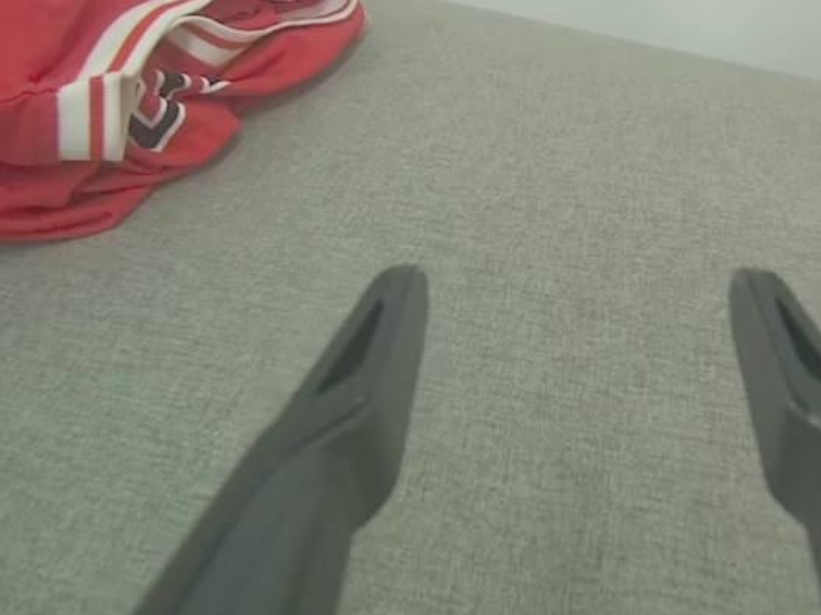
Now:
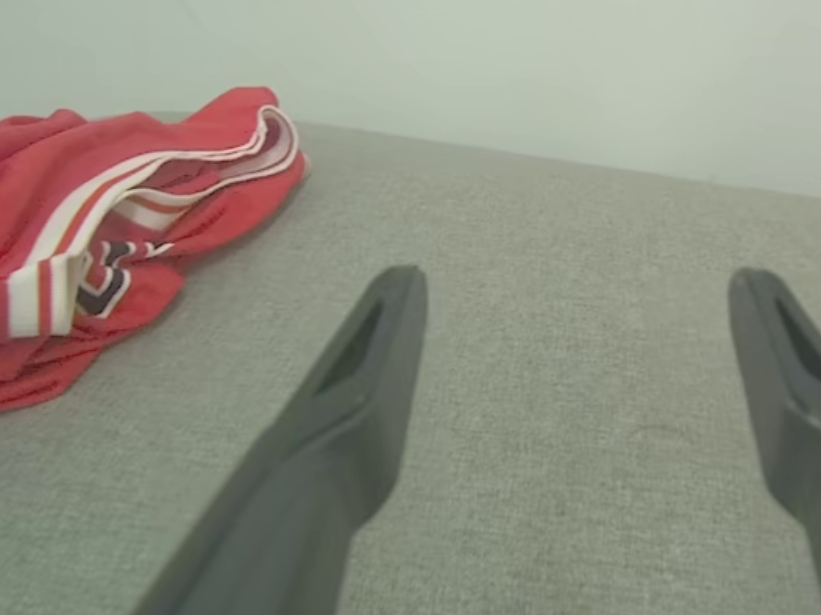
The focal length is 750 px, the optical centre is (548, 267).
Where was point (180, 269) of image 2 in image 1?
[236, 111]
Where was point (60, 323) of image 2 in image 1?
[112, 150]
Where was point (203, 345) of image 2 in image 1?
[260, 190]
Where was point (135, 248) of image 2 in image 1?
[190, 82]
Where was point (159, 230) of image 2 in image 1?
[216, 66]
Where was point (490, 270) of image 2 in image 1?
[562, 138]
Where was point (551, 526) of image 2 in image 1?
[629, 397]
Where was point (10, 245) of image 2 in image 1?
[59, 59]
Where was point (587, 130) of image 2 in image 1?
[654, 16]
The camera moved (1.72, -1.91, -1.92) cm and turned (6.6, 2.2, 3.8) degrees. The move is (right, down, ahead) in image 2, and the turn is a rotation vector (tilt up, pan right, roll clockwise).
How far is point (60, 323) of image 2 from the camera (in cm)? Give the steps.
In image 1: (112, 150)
Lens distortion: too large to triangulate
Estimated depth ≈ 23.1 cm
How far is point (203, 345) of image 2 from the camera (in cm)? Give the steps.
In image 1: (260, 190)
Lens distortion: small
Corrected for the turn = (260, 190) rotated by (-6.6, -2.2, -3.8) degrees = (226, 297)
Disparity in y = 297 − 345 = -48 px
Pixels from centre = 297 − 267 = 30 px
Depth = (focal length × move down − pixels from centre × move ahead) ÷ disparity = (750 × (-1.91) − 30 × (-1.92)) ÷ (-48) = (-1432.5 − (-57.6)) ÷ (-48) = -1374.9 ÷ (-48) = 28.6 cm
